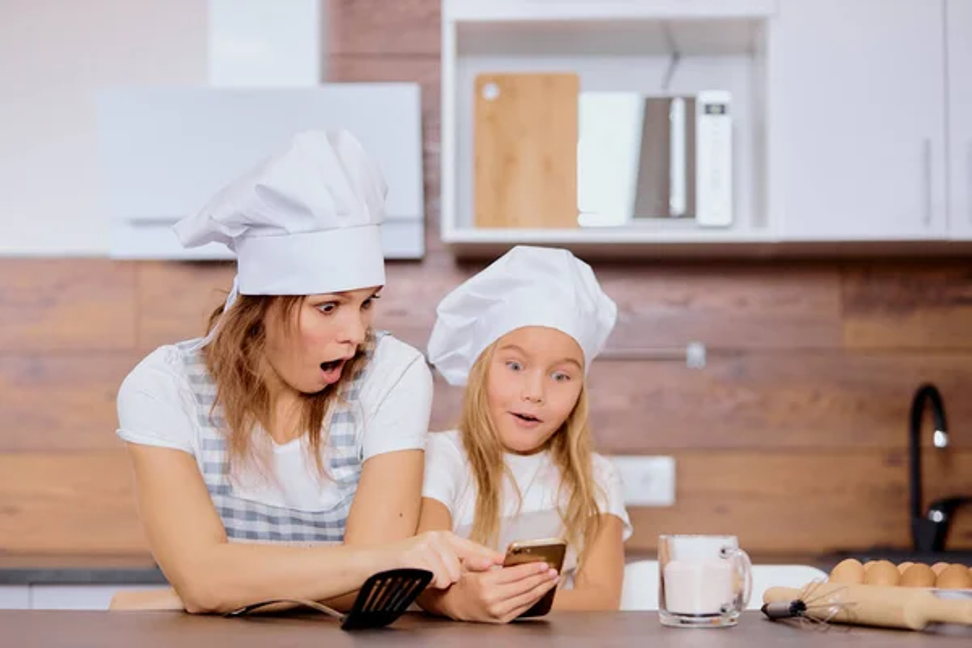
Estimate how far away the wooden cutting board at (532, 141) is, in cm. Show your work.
Edge pixels: (525, 72), (525, 228)
Actual size ~ 32.7 cm
Size in pixels = 228 - 72 = 156 px
Focal length ~ 1290 px
Depth = focal length * actual size / size in pixels = 1290 * 32.7 / 156 = 270.4 cm
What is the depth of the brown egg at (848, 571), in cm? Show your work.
Edge pixels: (829, 573), (864, 573)
Actual size ~ 3.4 cm
Size in pixels = 864 - 829 = 35 px
Depth = focal length * actual size / size in pixels = 1290 * 3.4 / 35 = 125.3 cm
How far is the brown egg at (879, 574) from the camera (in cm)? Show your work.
Edge pixels: (863, 573), (900, 573)
Actual size ~ 3.6 cm
Size in pixels = 900 - 863 = 37 px
Depth = focal length * actual size / size in pixels = 1290 * 3.6 / 37 = 125.5 cm
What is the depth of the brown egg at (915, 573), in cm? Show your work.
Edge pixels: (900, 575), (935, 575)
Actual size ~ 3.5 cm
Size in pixels = 935 - 900 = 35 px
Depth = focal length * actual size / size in pixels = 1290 * 3.5 / 35 = 129.0 cm
